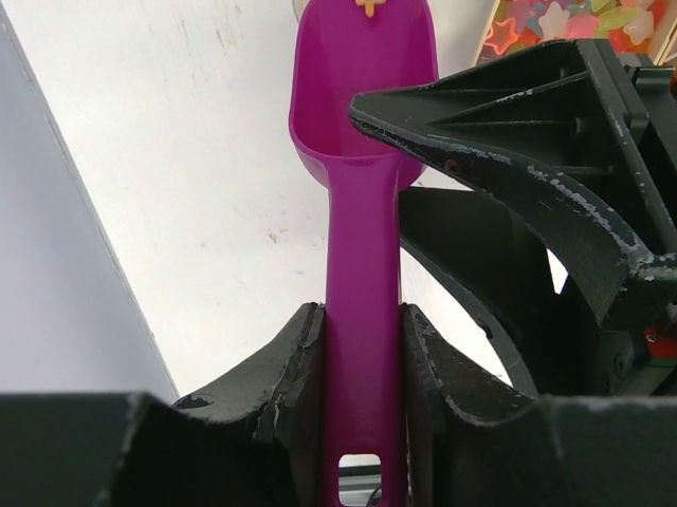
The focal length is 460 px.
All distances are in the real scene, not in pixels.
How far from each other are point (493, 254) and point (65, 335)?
1.360ft

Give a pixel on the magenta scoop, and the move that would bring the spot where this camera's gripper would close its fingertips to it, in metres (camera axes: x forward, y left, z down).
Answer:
[335,118], offset (0.041, 0.010, -0.075)

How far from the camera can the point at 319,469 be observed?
0.364 ft

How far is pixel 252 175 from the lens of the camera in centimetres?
39.0

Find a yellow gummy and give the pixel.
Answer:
[368,5]

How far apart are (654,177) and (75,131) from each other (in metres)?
0.444

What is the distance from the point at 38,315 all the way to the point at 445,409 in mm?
447

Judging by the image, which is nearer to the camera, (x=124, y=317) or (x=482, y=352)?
(x=482, y=352)

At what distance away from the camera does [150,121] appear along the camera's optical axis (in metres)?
0.396

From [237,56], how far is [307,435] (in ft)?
1.101

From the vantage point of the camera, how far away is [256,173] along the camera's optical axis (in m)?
0.388

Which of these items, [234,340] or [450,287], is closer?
[450,287]

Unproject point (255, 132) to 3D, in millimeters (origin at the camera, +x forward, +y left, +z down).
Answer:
(376, 66, -97)

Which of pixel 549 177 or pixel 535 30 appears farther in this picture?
pixel 535 30

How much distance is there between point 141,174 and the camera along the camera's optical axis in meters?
0.416

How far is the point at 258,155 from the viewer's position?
15.06 inches

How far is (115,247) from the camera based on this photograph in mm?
450

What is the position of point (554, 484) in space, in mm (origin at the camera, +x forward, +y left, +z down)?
(32, -16, 17)

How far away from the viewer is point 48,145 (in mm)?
434
